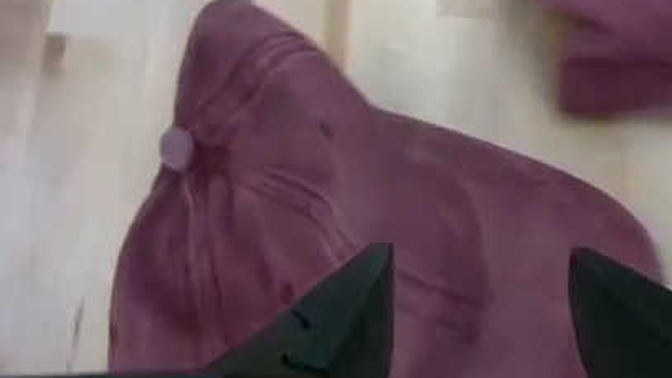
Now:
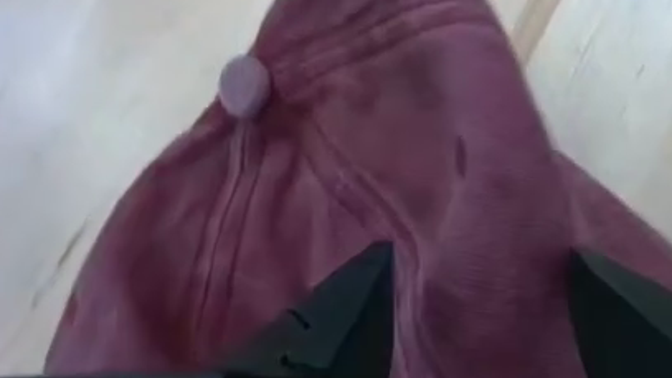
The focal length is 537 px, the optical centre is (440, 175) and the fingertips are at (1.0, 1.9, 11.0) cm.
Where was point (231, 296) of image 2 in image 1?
[219, 286]
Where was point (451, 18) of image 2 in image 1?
[285, 53]
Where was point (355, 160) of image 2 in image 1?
[266, 164]
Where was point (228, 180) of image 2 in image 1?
[190, 216]
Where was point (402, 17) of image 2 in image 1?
[257, 64]
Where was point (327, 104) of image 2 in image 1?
[236, 137]
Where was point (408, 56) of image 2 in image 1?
[270, 87]
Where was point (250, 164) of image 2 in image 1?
[200, 199]
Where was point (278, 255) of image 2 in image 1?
[241, 249]
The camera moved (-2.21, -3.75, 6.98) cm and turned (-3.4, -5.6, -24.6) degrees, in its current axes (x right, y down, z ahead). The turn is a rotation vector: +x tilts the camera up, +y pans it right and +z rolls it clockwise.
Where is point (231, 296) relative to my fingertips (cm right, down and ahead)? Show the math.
Same point in image 1: (219, 286)
Lens distortion: small
Without the rotation = (219, 286) rotated by (3.4, 5.6, 24.6) degrees = (260, 164)
Shift in y = 164 - 296 = -132 px
Pixels from centre = 164 - 175 = -11 px
Depth = (focal length * move down - pixels from centre * move ahead) / shift = (537 * (-3.75) - (-11) * 6.98) / (-132) = (-2013.75 - (-76.78)) / (-132) = -1936.97 / (-132) = 14.7 cm
Right of the camera = (x - centre x) * depth / focal length = (231 - 440) * 14.7 / 537 = -5.7 cm
Down from the camera = (y - centre y) * depth / focal length = (296 - 175) * 14.7 / 537 = 3.3 cm
From the fingertips = (right, down, depth) - fingertips = (-5.7, 3.3, 14.7) - (1.0, 1.9, 11.0) = (-6.7, 1.4, 3.7) cm
Between the fingers? no
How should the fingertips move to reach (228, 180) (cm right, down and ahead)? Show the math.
Same point in image 1: (190, 216)
Lens distortion: small
Without the rotation = (190, 216) rotated by (3.4, 5.6, 24.6) degrees = (261, 91)
Shift in y = 91 - 180 = -89 px
Pixels from centre = 91 - 175 = -84 px
Depth = (focal length * move down - pixels from centre * move ahead) / shift = (537 * (-3.75) - (-84) * 6.98) / (-89) = (-2013.75 - (-586.32)) / (-89) = -1427.43 / (-89) = 16.0 cm
Right of the camera = (x - centre x) * depth / focal length = (228 - 440) * 16.0 / 537 = -6.3 cm
Down from the camera = (y - centre y) * depth / focal length = (180 - 175) * 16.0 / 537 = 0.1 cm
From the fingertips = (right, down, depth) - fingertips = (-6.3, 0.1, 16.0) - (1.0, 1.9, 11.0) = (-7.3, -1.8, 5.0) cm
Between the fingers? no
